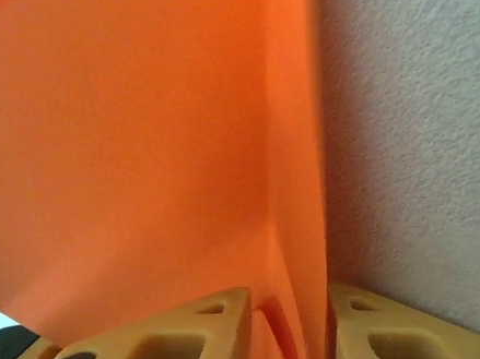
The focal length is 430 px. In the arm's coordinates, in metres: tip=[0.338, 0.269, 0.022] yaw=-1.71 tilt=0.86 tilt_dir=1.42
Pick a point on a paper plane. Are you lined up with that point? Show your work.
Paper plane: at (137, 129)
Spot straight below the gripper: (289, 304)
Gap right in the picture ≈ -0.040 m
Gap up in the picture ≈ 0.033 m
Picture right, in the arm's axes = (cos(yaw), sin(yaw)) = (cos(-1.71), sin(-1.71)) = (-0.139, -0.990)
Picture up, in the arm's axes = (-sin(yaw), cos(yaw)) = (0.990, -0.139)
Move = gap right × picture right + gap up × picture up = -0.040 × (-0.139, -0.990) + 0.033 × (0.990, -0.139) = (0.038, 0.035) m
Goal = tip + move = (0.338, 0.269) + (0.038, 0.035) = (0.376, 0.304) m
Distance to move = √(0.038² + 0.035²) = 0.052 m
Lined up (within 0.02 m)? 0.052 ≥ 0.02, so no
